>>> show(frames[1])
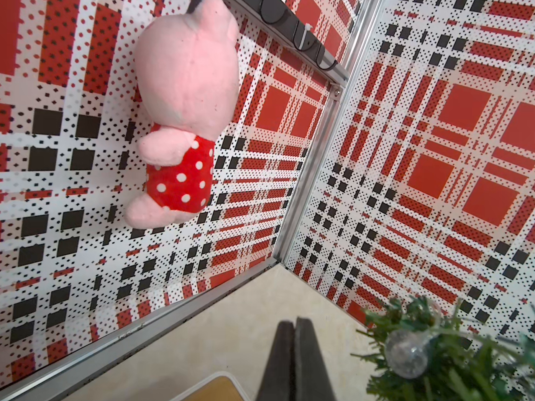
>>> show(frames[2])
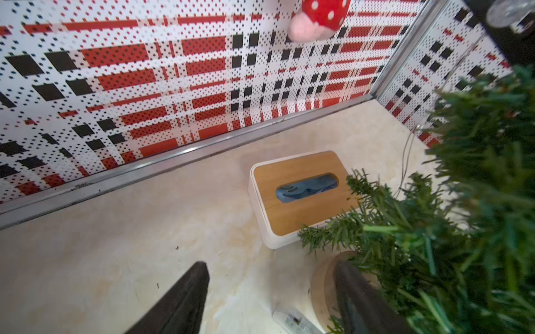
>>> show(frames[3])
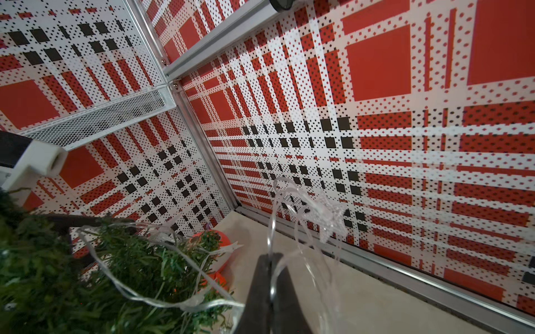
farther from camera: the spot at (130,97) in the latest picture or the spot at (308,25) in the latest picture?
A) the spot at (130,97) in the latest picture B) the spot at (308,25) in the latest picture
A)
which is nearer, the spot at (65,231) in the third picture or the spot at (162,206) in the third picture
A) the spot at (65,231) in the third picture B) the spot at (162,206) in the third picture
A)
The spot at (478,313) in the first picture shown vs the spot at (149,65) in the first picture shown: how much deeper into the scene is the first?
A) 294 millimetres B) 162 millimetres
A)
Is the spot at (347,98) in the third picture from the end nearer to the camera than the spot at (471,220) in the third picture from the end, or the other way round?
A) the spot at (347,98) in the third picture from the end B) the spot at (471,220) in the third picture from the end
B)
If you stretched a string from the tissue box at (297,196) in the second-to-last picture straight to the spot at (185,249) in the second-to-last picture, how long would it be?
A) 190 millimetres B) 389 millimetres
A)
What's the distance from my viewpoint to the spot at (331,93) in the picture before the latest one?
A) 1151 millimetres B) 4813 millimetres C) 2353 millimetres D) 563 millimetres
D)
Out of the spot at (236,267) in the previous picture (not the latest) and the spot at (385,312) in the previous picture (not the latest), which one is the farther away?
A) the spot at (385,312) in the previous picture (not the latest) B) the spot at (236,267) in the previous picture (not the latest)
B)
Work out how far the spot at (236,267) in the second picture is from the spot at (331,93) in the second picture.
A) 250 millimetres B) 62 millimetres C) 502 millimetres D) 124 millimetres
C)
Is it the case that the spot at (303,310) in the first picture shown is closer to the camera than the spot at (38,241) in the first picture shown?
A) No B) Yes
A)
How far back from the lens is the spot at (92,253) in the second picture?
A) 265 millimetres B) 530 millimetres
A)
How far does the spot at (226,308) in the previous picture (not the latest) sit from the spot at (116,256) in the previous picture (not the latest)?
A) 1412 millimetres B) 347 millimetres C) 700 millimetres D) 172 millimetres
D)
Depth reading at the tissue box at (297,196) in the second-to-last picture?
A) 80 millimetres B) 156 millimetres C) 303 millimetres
C)
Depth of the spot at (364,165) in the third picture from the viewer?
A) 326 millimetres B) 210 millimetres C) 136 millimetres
A)
